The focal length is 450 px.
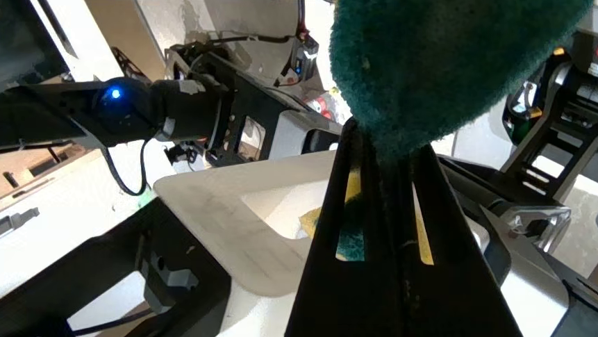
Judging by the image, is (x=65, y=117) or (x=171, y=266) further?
(x=65, y=117)

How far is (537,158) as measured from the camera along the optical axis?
2.930ft

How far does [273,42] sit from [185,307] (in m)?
1.980

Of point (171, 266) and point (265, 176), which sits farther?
point (265, 176)

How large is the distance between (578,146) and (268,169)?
2.426 ft

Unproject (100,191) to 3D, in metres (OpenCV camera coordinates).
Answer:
(-1.450, 0.161, 3.413)

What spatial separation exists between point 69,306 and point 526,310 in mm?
332

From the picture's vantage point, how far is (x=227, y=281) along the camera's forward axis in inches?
10.25

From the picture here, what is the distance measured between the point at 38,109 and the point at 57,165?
3.108 m

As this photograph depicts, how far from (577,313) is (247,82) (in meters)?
0.461

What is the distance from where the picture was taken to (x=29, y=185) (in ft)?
10.484

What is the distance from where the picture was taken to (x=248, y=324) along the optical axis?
0.859ft

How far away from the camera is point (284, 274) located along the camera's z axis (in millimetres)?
273

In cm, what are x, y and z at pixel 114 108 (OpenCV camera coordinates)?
(-22.0, -7.3, 55.3)

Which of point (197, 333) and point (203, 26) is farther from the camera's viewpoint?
point (203, 26)

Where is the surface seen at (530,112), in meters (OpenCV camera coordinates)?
(0.524, -0.128, 0.966)

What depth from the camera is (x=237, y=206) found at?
32.4 centimetres

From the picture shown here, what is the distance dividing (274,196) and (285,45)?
5.830ft

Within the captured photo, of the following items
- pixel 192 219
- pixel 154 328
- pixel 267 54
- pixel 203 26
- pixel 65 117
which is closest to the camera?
pixel 154 328

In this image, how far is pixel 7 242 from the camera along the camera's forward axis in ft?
10.301

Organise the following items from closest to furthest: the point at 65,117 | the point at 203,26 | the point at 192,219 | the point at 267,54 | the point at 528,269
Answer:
the point at 192,219 → the point at 528,269 → the point at 65,117 → the point at 267,54 → the point at 203,26

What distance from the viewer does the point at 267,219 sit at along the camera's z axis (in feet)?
1.227

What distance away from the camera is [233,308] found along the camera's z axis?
0.860 ft
